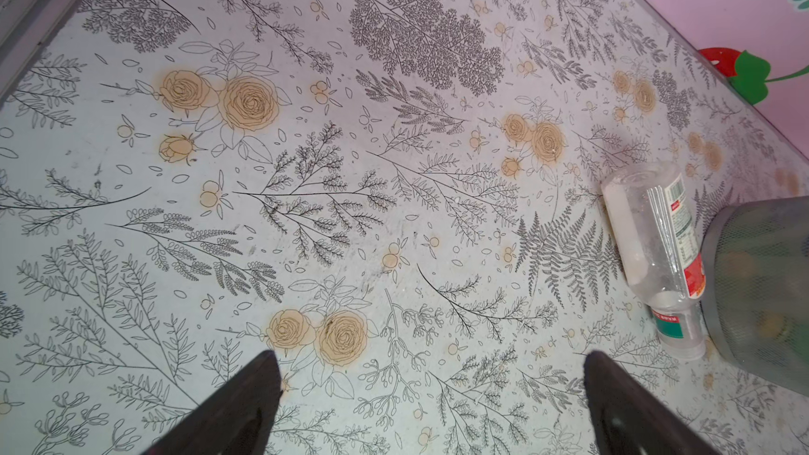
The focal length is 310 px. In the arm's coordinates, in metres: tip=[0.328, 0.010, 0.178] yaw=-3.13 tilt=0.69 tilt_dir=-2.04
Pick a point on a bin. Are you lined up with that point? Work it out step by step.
Bin: pixel (798, 283)
Spot straight below the gripper: (355, 286)
Gap right in the picture ≈ 0.441 m
Gap up in the picture ≈ -0.009 m
Picture right, in the arm's axes = (cos(yaw), sin(yaw)) = (cos(-3.13), sin(-3.13)) = (-1.000, -0.012)
Picture up, in the arm's axes = (-sin(yaw), cos(yaw)) = (0.012, -1.000)
Move = gap right × picture right + gap up × picture up = 0.441 × (-1.000, -0.012) + (-0.009) × (0.012, -1.000) = (-0.441, 0.004) m
New position = tip + move = (0.328, 0.010) + (-0.441, 0.004) = (-0.113, 0.014) m
Length of the move = √((-0.441)² + 0.004²) = 0.441 m
Lined up (within 0.02 m)? 0.441 ≥ 0.02, so no
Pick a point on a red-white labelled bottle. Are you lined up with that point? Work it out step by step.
Red-white labelled bottle: pixel (653, 235)
Spot straight below the gripper: (355, 286)
Gap right in the picture ≈ 0.273 m
Gap up in the picture ≈ 0.037 m
Picture right, in the arm's axes = (cos(yaw), sin(yaw)) = (cos(-3.13), sin(-3.13)) = (-1.000, -0.012)
Picture up, in the arm's axes = (-sin(yaw), cos(yaw)) = (0.012, -1.000)
Move = gap right × picture right + gap up × picture up = 0.273 × (-1.000, -0.012) + 0.037 × (0.012, -1.000) = (-0.273, -0.040) m
New position = tip + move = (0.328, 0.010) + (-0.273, -0.040) = (0.055, -0.030) m
Length of the move = √((-0.273)² + (-0.040)²) = 0.276 m
Lined up (within 0.02 m)? 0.276 ≥ 0.02, so no
